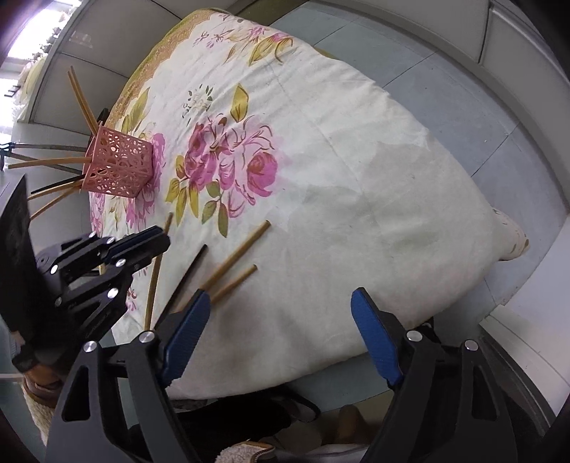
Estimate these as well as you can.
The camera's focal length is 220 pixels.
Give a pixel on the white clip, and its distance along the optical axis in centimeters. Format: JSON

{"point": null, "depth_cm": null}

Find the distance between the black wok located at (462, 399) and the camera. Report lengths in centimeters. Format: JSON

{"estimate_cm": null}

How far is the table located at (374, 214) from me, looking through this camera? Report lengths in centimeters. Format: JSON

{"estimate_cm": 13.2}

